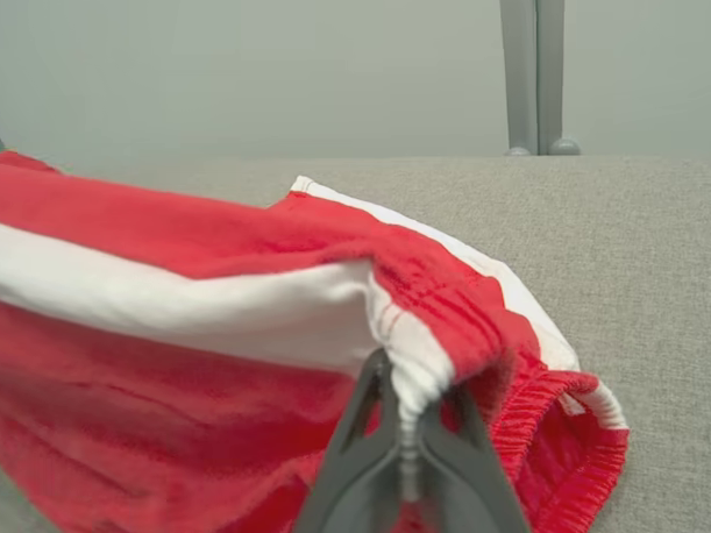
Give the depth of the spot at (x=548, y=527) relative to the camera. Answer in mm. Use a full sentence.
In camera coordinates, the spot at (x=548, y=527) has a depth of 169 mm.
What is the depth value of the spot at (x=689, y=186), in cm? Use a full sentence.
In camera coordinates, the spot at (x=689, y=186) has a depth of 34 cm.
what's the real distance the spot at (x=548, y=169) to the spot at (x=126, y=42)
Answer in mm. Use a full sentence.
The spot at (x=548, y=169) and the spot at (x=126, y=42) sit about 707 mm from each other.
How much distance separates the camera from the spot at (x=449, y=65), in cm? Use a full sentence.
From the viewpoint of this photo, the spot at (x=449, y=65) is 71 cm away.
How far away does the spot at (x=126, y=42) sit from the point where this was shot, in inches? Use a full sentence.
The camera sees the spot at (x=126, y=42) at a depth of 34 in.
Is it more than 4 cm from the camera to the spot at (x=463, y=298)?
Yep
